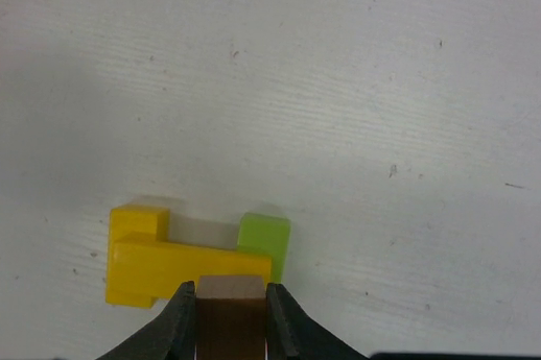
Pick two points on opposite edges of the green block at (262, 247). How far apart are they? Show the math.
True size ≈ 2.4 cm
Edges: (237, 243), (286, 251)
Size in pixels = √((286 − 237)² + (251 − 243)²) = 50 px
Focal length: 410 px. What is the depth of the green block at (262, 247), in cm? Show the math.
Distance = focal length × true size ÷ size in pixels = 410 × 2.4 ÷ 50 = 19.7 cm
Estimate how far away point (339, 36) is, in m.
0.199
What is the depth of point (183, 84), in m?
0.208
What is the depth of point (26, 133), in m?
0.213
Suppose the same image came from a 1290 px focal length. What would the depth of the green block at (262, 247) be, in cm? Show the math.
Distance = focal length × true size ÷ size in pixels = 1290 × 2.4 ÷ 50 = 61.9 cm
